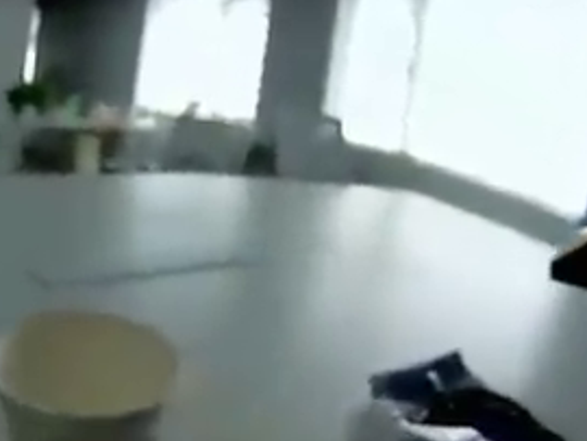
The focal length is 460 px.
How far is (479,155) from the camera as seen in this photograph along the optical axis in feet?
7.768

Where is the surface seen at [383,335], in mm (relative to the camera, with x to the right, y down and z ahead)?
(90, 107, 433)

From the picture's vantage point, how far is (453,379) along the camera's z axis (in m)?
0.335

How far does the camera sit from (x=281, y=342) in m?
0.370

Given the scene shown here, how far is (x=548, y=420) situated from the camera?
1.117 ft

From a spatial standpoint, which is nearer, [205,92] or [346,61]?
[346,61]

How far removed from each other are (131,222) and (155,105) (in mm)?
3924

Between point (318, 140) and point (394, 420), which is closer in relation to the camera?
point (394, 420)

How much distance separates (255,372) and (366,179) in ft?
8.426

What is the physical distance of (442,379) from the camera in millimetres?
320

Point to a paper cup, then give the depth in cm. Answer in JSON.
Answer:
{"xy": [83, 418], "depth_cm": 11.7}

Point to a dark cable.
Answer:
[468, 400]

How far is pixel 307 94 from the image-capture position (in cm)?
313.1

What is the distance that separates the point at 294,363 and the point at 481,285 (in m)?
0.518

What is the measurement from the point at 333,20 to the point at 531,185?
164.8 centimetres

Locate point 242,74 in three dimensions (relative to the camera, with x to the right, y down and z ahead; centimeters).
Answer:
(-35.1, -116.2, 353.7)

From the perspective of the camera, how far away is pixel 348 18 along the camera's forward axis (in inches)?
113.51

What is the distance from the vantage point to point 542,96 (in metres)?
2.111

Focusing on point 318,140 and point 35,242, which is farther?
point 318,140
